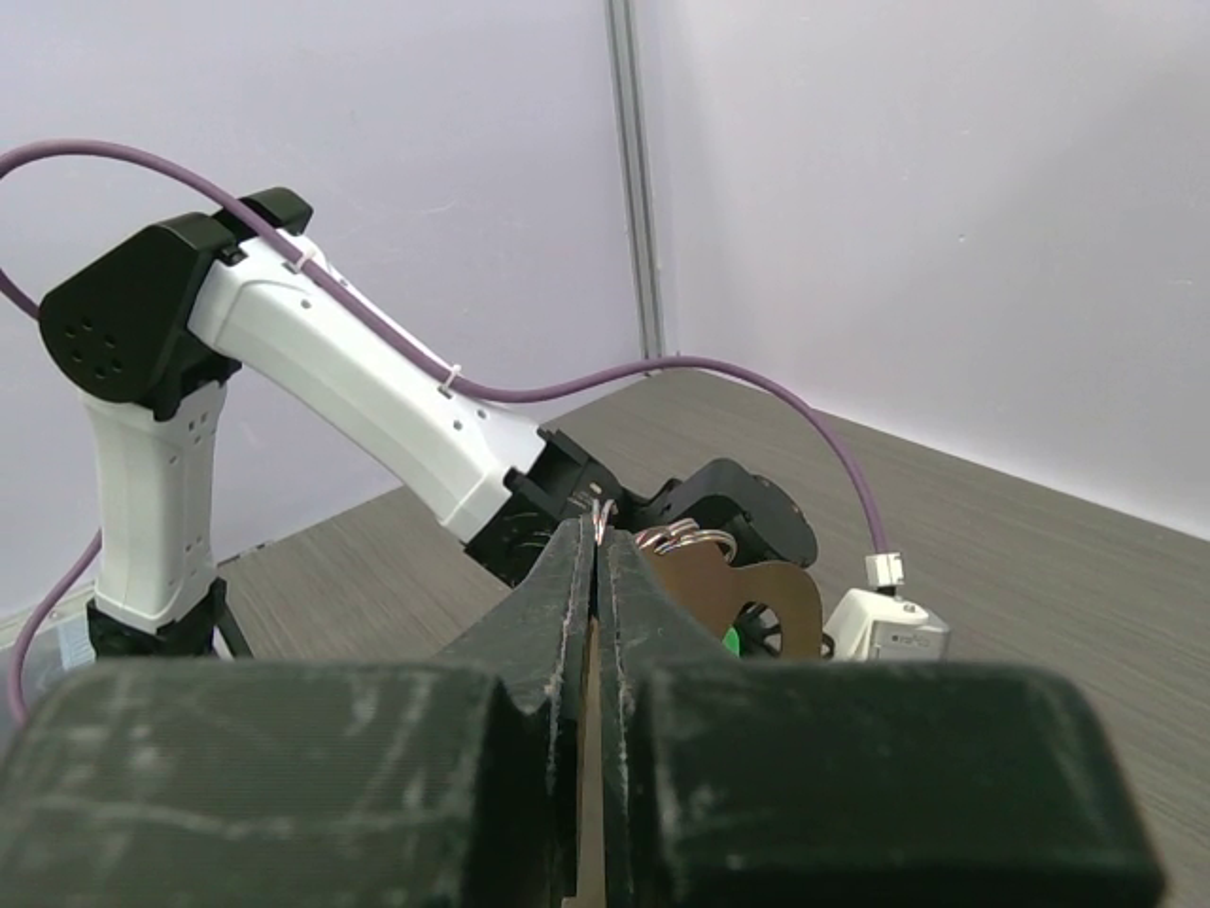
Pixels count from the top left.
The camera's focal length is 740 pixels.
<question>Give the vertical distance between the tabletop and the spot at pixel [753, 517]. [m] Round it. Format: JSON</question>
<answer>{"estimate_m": 0.24}</answer>
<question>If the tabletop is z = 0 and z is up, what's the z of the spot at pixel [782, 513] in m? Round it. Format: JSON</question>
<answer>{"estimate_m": 0.23}</answer>
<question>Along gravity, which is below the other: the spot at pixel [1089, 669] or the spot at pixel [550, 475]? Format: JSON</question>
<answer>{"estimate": "spot at pixel [1089, 669]"}</answer>
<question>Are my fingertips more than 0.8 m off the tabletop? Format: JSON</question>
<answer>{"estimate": false}</answer>
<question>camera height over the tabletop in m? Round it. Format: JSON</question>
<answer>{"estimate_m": 0.44}</answer>
